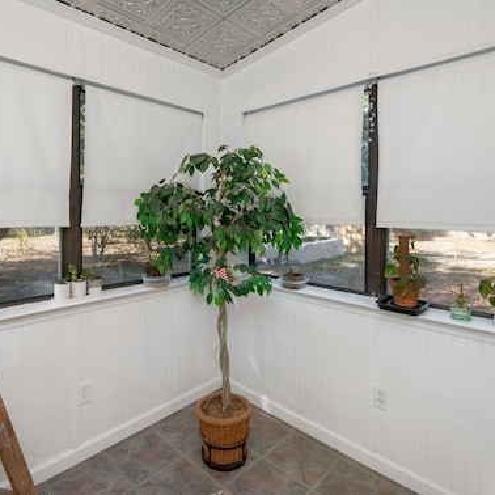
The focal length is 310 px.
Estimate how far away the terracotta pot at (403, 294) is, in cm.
171.1
